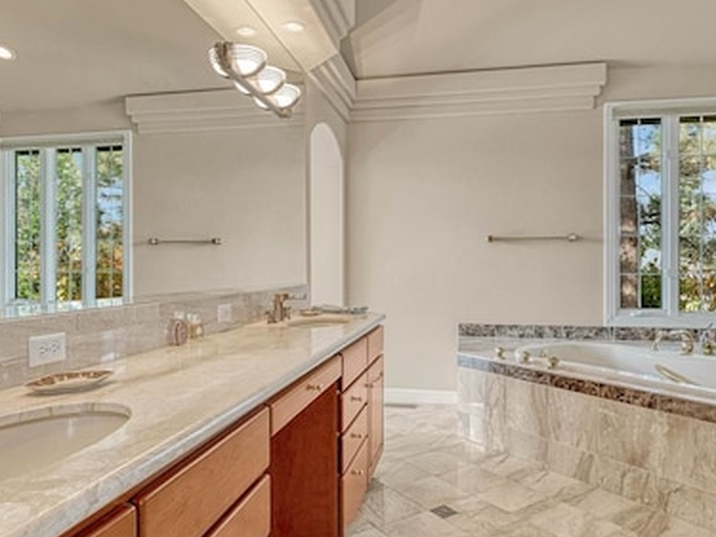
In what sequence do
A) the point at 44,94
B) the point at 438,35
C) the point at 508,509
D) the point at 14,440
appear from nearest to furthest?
the point at 14,440 < the point at 44,94 < the point at 508,509 < the point at 438,35

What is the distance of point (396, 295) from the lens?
4.40m

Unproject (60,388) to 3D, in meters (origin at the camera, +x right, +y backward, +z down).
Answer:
(-0.64, -1.18, 0.26)

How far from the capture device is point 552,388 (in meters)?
3.02

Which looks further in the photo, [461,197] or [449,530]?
[461,197]

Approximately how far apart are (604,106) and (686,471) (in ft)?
8.79

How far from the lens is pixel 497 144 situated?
4239 millimetres

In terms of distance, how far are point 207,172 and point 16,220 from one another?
3.18 ft

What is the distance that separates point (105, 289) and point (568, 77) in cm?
358

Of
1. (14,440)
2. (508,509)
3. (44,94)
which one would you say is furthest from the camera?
(508,509)

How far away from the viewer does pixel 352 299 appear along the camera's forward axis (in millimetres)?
4447

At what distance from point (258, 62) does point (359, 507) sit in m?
2.07

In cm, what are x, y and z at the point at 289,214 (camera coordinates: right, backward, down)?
(-37, -294, -28)

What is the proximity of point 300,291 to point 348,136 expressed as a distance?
1.73 meters

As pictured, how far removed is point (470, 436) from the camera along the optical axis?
11.6 feet

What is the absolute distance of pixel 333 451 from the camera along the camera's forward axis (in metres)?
2.08

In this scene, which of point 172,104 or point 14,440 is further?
point 172,104

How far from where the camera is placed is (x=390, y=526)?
236cm

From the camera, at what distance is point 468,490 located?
2.74m

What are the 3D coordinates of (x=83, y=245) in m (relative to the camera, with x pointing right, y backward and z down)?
(-0.81, -1.62, -0.07)

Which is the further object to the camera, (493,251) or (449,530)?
(493,251)

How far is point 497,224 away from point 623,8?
5.23ft

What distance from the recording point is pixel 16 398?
3.76 feet
